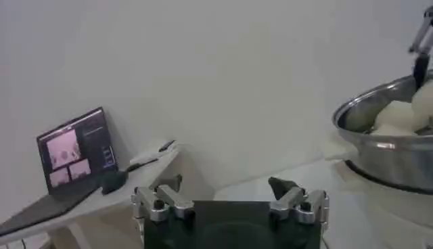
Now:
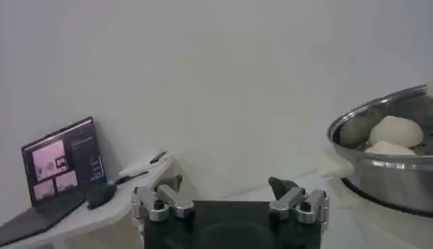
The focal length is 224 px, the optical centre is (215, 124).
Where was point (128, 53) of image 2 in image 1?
[135, 43]
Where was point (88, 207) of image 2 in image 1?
[102, 193]
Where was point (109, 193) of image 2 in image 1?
[120, 180]
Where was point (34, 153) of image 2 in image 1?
[48, 142]
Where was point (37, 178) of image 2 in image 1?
[52, 167]
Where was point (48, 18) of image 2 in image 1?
[56, 10]
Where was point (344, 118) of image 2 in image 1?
[350, 103]
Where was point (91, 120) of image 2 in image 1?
[101, 110]
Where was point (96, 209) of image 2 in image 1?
[108, 195]
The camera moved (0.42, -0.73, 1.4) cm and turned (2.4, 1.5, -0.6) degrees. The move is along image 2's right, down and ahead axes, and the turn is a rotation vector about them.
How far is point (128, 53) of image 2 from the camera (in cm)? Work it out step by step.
Match in image 1: (135, 43)
Lens distortion: small
With the camera's turn undone = (135, 43) rotated by (-2.4, -1.5, 0.6) degrees = (130, 52)
Parallax in x = 130 - 128 = 2 px, too small to triangulate
Depth ≈ 74.1 cm
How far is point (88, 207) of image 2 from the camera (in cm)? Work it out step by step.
Match in image 1: (102, 193)
Lens distortion: small
With the camera's turn undone = (102, 193) rotated by (-2.4, -1.5, 0.6) degrees = (92, 203)
Parallax in x = 92 - 88 = 4 px, too small to triangulate
Depth ≈ 55.2 cm
